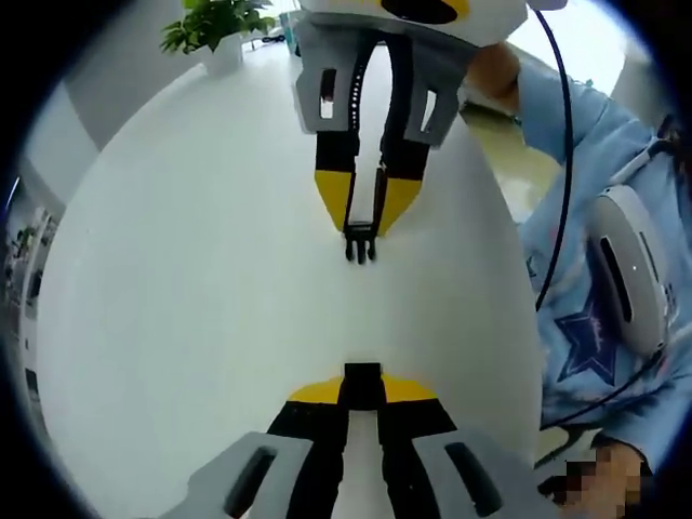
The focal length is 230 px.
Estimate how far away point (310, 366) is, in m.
0.12
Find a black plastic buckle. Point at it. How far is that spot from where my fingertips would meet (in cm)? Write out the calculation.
Where the fingertips would meet: pixel (351, 360), depth ≈ 12.4 cm
Black plastic buckle: pixel (361, 233), depth ≈ 14.8 cm
Forward = object depth - fingertip depth = 14.8 - 12.4 = 2.4 cm
Right of the fingertips ≈ 0.6 cm
Down from the fingertips ≈ -7.6 cm
Straight-line distance = √(forward² + right² + down²) = √(2.4² + 0.6² + (-7.6)²) = 8.0 cm
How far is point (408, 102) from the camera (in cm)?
8.5
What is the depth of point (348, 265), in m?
0.15
